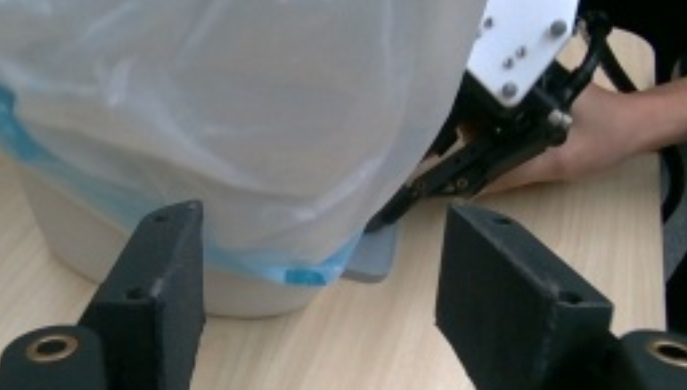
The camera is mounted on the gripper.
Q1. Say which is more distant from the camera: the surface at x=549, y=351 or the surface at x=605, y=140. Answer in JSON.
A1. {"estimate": "surface at x=605, y=140"}

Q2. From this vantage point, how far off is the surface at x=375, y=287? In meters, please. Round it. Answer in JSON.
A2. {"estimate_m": 0.35}

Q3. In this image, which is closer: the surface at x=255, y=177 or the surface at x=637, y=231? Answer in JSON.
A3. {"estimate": "surface at x=255, y=177"}

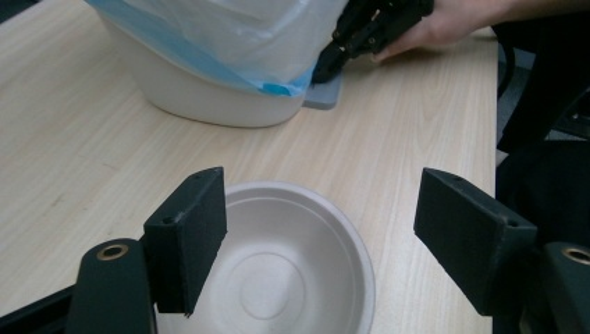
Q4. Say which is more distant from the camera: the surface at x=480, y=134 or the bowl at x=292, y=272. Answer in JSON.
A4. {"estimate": "surface at x=480, y=134"}

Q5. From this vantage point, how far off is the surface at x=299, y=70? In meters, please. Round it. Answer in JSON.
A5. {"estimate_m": 0.25}

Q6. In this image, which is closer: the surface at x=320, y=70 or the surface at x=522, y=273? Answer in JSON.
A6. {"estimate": "surface at x=522, y=273"}

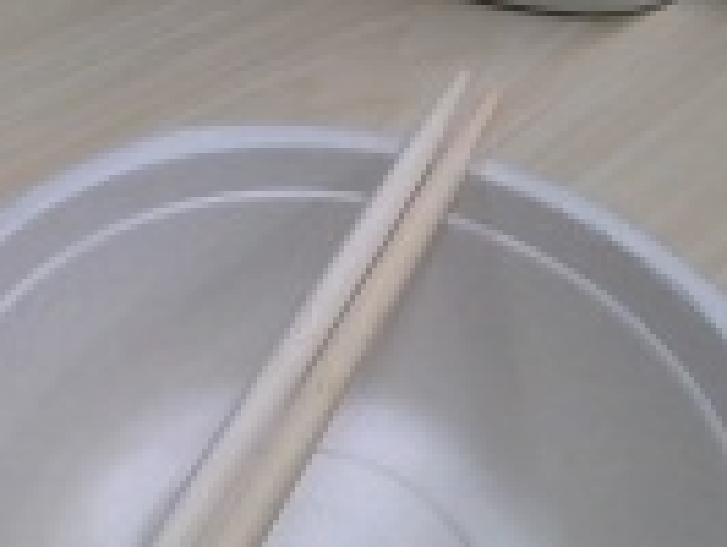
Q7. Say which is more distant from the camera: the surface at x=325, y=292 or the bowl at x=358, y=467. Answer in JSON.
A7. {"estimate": "bowl at x=358, y=467"}

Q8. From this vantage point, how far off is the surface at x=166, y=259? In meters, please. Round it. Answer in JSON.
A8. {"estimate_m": 0.20}

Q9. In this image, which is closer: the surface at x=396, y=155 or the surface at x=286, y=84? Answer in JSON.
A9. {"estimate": "surface at x=396, y=155"}

